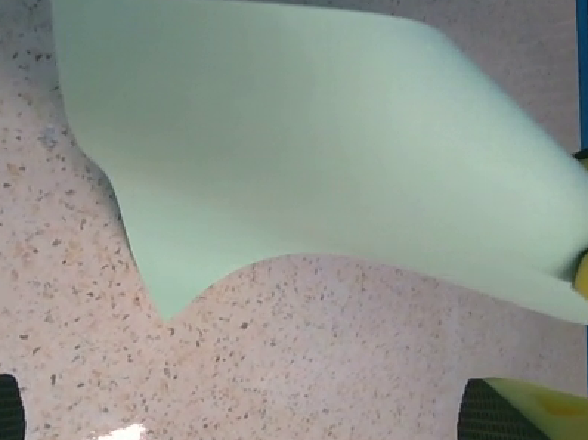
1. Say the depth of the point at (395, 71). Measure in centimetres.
14.3 cm
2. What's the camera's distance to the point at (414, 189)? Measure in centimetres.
16.5 cm
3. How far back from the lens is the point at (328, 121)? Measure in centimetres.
14.8 cm
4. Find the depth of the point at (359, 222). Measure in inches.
7.0 in
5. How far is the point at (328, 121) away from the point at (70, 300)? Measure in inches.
5.4 in
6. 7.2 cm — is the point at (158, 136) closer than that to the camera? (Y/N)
N
